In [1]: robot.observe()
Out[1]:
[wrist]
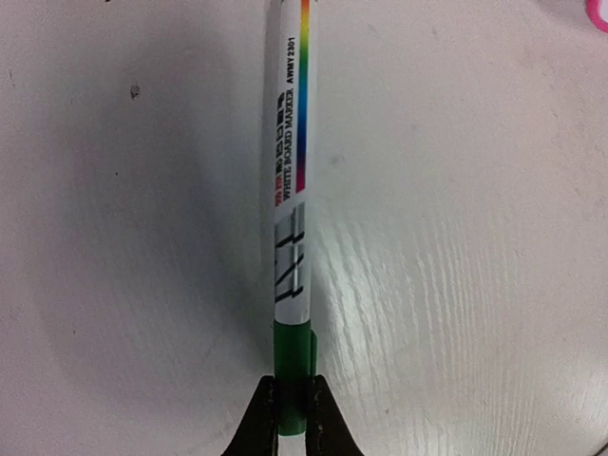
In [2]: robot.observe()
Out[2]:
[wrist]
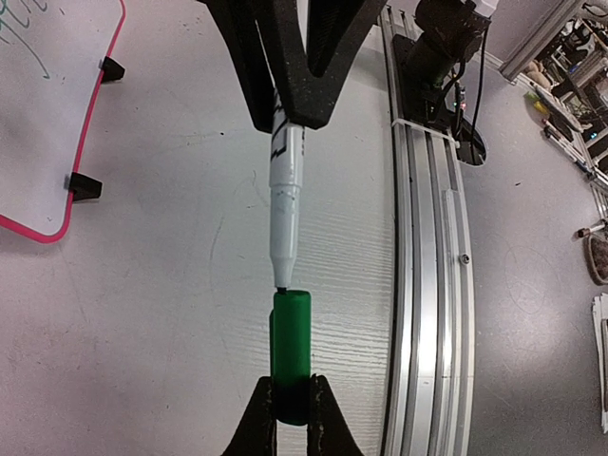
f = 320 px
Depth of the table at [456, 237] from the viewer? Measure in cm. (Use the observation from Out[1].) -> 11.0
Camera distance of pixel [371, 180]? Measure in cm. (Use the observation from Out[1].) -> 10.5
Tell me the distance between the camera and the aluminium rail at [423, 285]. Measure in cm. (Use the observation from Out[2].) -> 29.3
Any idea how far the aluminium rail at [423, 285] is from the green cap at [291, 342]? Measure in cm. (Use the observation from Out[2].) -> 24.3
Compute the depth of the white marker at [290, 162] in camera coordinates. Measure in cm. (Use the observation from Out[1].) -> 9.9
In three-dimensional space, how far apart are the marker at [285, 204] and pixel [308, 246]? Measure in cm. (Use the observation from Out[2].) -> 20.3
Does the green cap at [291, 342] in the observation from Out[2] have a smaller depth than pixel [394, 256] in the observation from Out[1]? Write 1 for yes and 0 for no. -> 1
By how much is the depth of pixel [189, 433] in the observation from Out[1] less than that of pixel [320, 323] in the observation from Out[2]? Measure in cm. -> 15.7
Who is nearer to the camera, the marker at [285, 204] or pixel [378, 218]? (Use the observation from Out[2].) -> marker at [285, 204]
